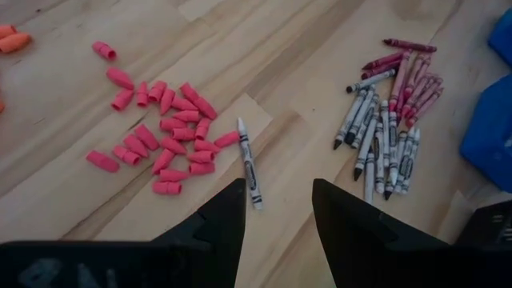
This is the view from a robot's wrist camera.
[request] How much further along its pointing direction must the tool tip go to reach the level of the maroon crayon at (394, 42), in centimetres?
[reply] 29
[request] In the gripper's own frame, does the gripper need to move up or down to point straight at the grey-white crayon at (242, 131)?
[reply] down
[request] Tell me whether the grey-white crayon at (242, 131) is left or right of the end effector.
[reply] left
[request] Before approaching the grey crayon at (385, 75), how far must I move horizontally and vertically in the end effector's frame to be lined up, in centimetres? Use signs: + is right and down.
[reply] (+15, -3)
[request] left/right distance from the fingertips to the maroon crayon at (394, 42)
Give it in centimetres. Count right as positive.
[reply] +18
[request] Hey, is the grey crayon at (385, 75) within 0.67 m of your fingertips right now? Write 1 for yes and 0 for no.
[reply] 1
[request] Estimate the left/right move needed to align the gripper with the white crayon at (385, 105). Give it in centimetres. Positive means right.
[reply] +15
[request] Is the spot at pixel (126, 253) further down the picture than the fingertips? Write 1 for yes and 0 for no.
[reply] 1
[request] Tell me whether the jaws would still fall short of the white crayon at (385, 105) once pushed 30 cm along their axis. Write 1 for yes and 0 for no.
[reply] 0
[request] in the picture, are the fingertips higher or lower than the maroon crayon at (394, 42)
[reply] lower
